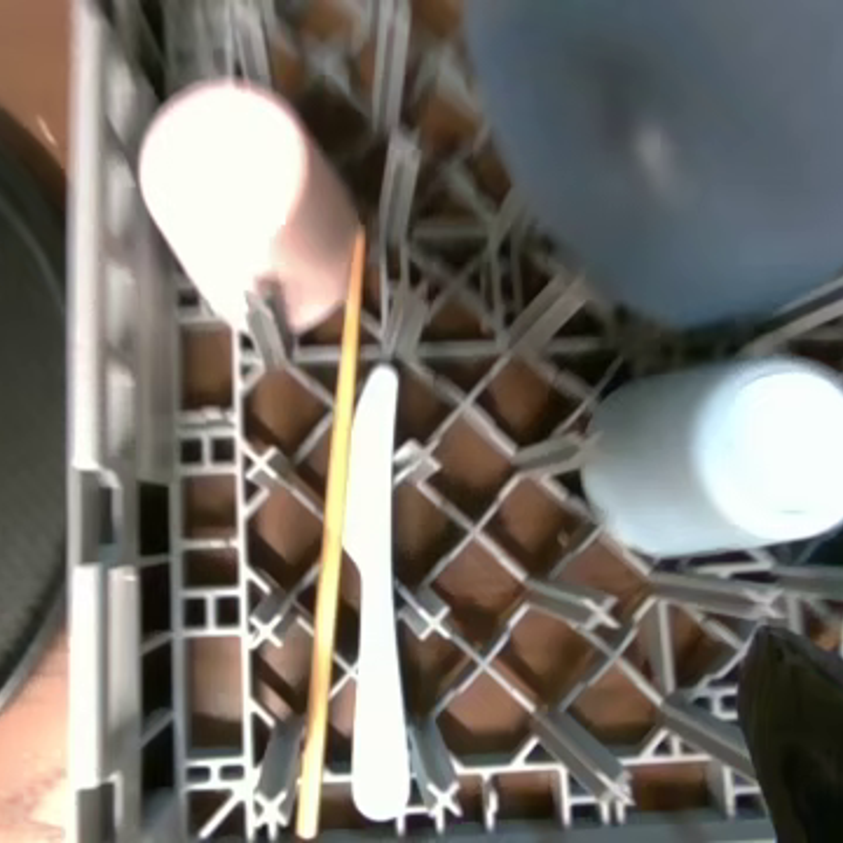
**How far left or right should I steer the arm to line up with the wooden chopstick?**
Roughly 11mm left for the wooden chopstick.

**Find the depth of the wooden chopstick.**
Roughly 289mm from the viewpoint.

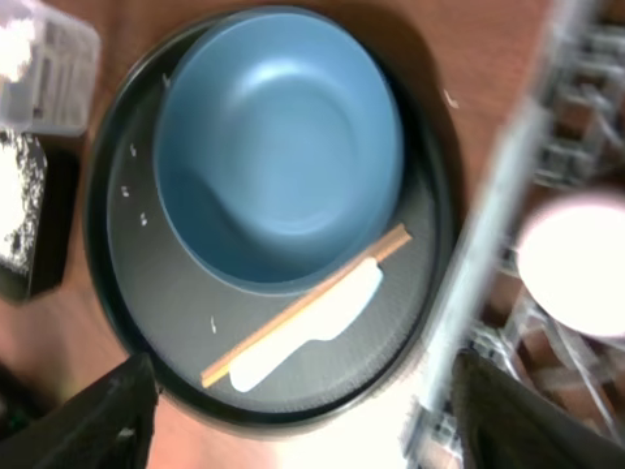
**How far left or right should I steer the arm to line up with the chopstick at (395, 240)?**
Roughly 70mm right for the chopstick.

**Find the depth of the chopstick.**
Roughly 316mm from the viewpoint.

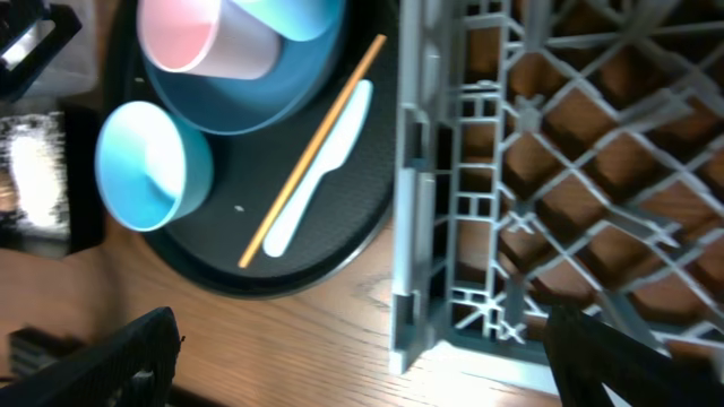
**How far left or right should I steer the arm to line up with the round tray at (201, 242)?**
Roughly 162mm left for the round tray at (201, 242).

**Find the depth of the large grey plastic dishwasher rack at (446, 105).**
Roughly 220mm from the viewpoint.

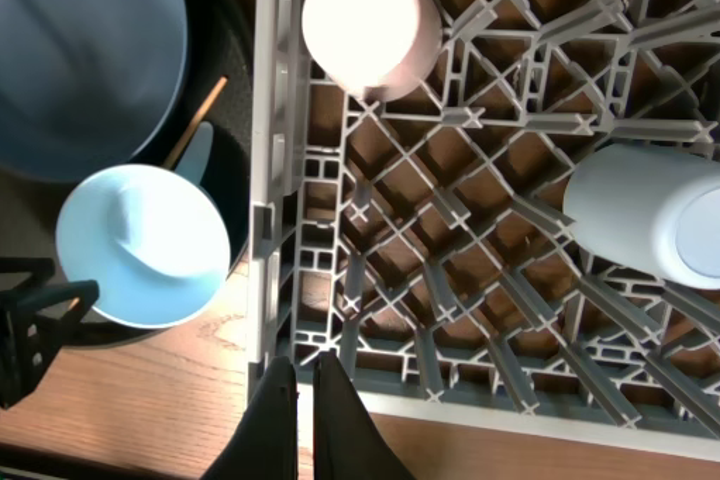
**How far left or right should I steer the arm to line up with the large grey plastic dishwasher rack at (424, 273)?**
Roughly 80mm right for the large grey plastic dishwasher rack.

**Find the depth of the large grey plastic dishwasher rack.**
Roughly 315mm from the viewpoint.

